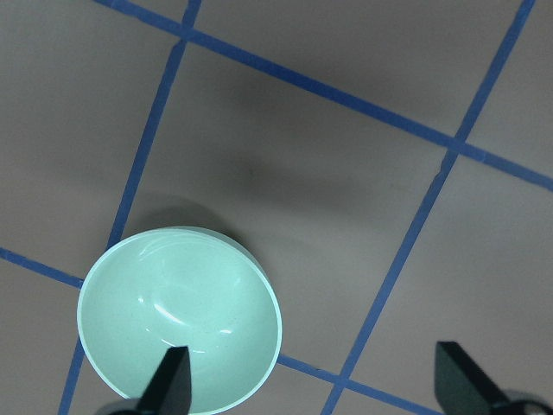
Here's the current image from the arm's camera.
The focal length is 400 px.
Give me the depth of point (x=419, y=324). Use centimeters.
About 35.7 centimeters

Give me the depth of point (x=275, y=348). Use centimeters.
About 31.1 centimeters

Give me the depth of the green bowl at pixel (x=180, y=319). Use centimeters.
About 35.4 centimeters

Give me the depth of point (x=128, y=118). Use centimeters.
About 32.4 centimeters

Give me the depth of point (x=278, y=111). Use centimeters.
About 32.6 centimeters

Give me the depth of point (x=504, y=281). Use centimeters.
About 34.5 centimeters

